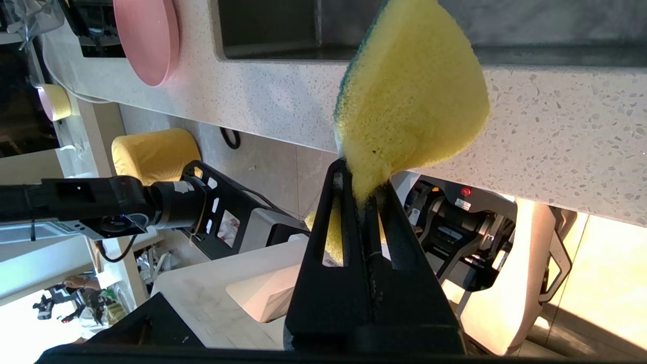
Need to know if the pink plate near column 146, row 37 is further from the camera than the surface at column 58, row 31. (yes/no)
no

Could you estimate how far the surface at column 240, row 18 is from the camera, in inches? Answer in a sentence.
The distance from the camera to the surface at column 240, row 18 is 19.1 inches.

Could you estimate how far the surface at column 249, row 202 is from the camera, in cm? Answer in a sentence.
The surface at column 249, row 202 is at a depth of 56.3 centimetres.

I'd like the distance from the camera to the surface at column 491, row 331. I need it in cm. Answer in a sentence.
The camera sees the surface at column 491, row 331 at a depth of 100.0 centimetres.

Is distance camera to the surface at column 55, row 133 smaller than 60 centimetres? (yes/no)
no

